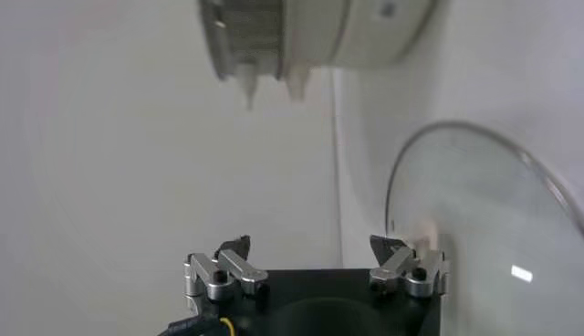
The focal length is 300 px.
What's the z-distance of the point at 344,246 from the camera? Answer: Depth: 0.69 metres.
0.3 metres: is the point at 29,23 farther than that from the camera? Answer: yep
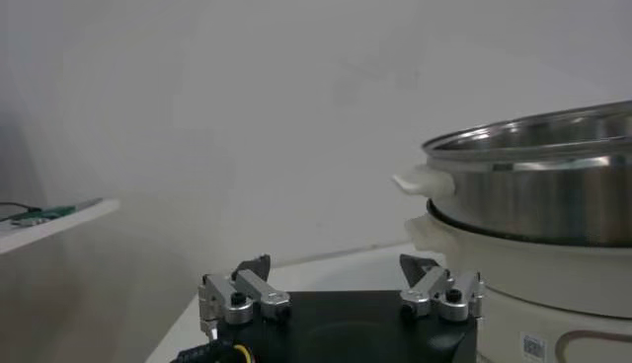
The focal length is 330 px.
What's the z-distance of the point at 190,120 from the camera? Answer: Depth: 0.64 metres.
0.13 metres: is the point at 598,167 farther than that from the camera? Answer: yep
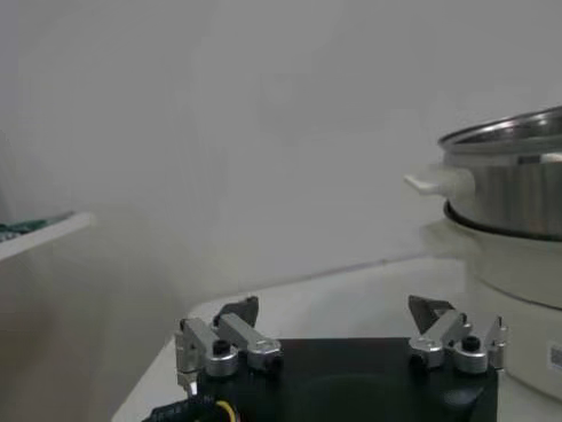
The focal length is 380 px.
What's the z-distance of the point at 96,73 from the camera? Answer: Depth: 0.67 metres.
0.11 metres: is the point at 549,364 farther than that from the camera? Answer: yep
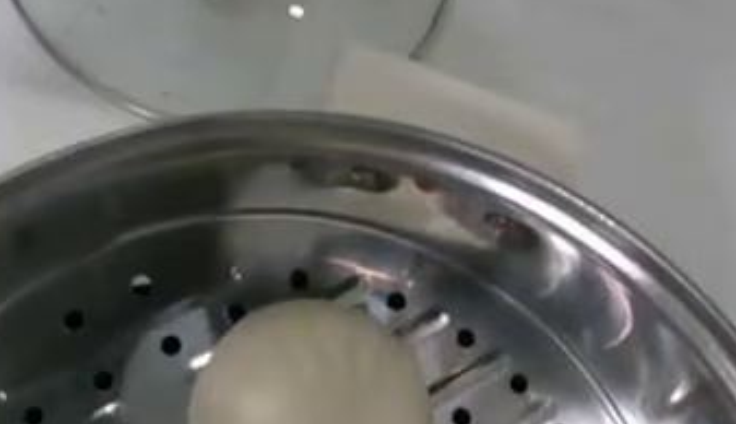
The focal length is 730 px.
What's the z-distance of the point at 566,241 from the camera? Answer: Depth: 0.21 metres.
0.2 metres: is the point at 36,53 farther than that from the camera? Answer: yep
